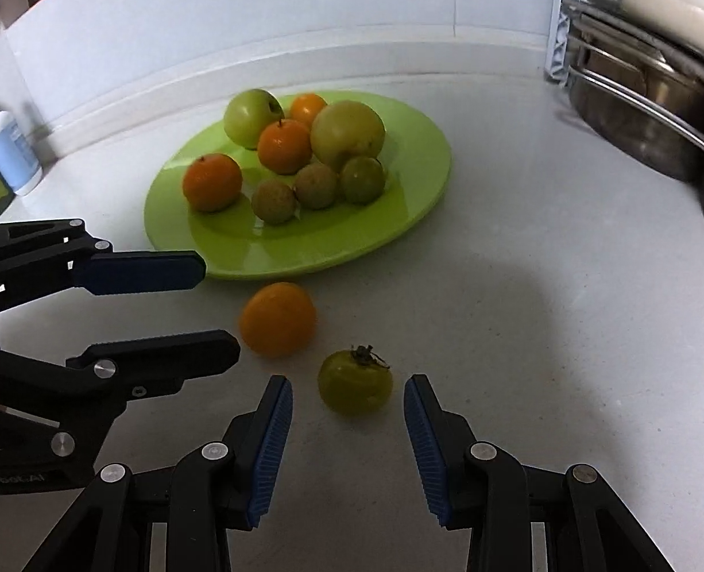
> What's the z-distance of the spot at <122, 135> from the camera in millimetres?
369 mm
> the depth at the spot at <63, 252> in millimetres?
107 mm
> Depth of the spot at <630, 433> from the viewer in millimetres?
119 mm
